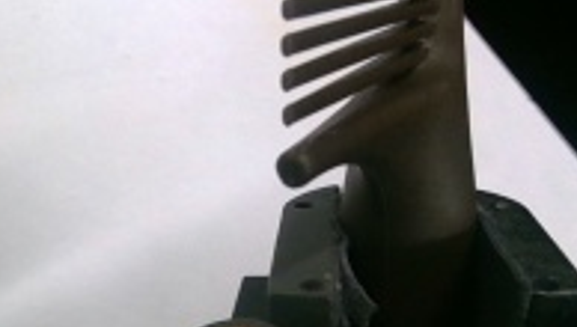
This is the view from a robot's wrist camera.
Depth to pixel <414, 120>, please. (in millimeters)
About 85 mm
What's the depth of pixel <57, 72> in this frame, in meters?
About 0.235 m
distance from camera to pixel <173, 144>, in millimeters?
About 243 mm
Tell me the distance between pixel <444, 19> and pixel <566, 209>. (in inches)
About 11.7 in
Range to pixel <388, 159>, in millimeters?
About 86 mm
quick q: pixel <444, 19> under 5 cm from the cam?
No
